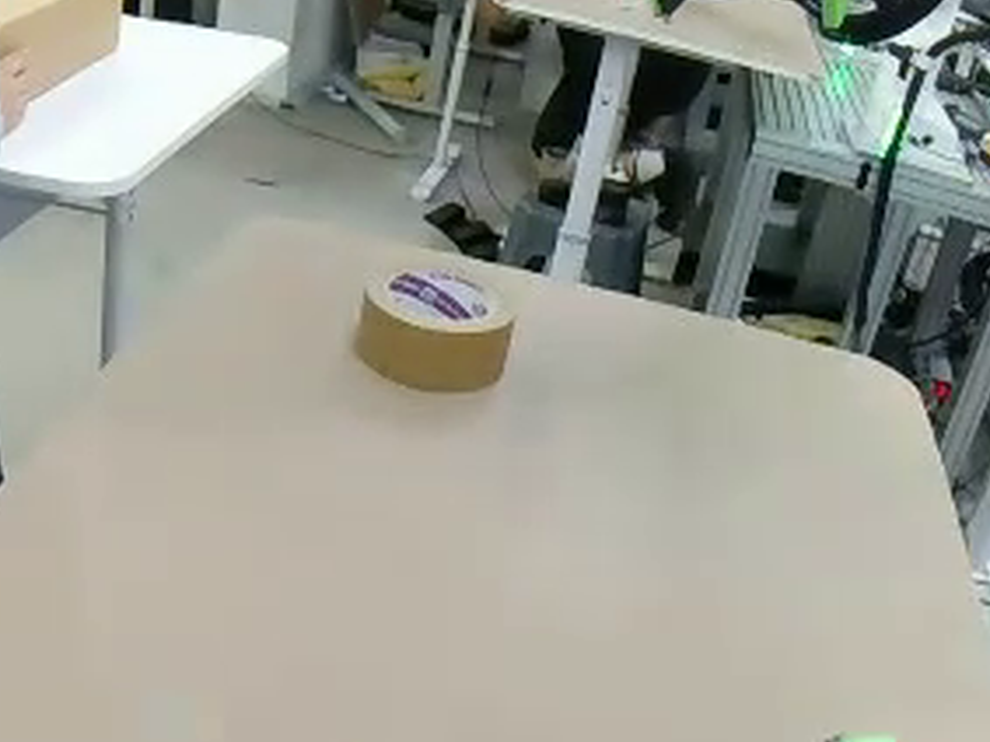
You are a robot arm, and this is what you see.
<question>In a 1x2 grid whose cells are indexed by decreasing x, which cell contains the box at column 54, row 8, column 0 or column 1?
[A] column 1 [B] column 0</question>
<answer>A</answer>
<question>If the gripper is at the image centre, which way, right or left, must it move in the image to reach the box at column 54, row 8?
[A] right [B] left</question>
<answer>B</answer>
